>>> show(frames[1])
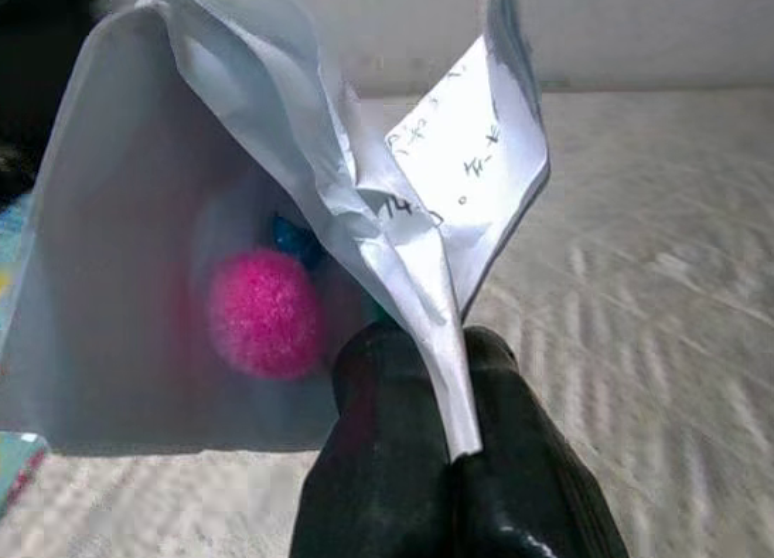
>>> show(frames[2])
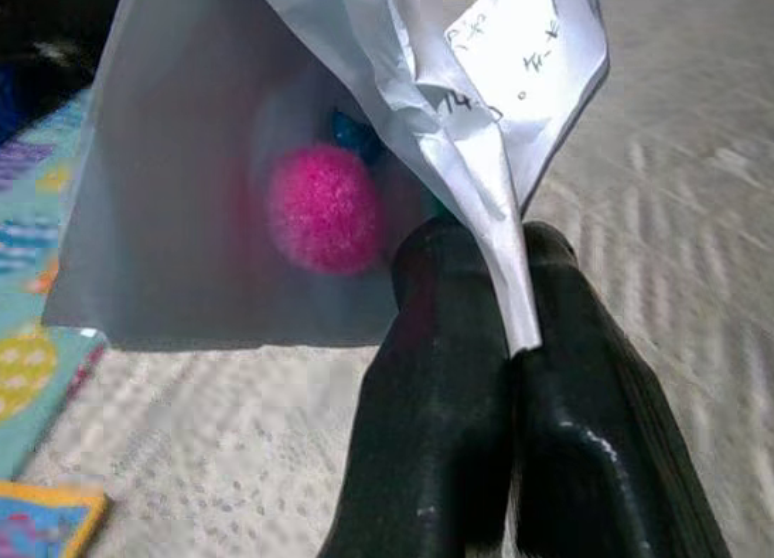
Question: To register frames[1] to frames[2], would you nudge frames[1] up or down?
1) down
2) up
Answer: 2) up

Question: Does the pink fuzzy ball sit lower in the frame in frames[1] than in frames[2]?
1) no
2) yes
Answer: 2) yes

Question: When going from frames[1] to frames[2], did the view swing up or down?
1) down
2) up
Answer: 1) down

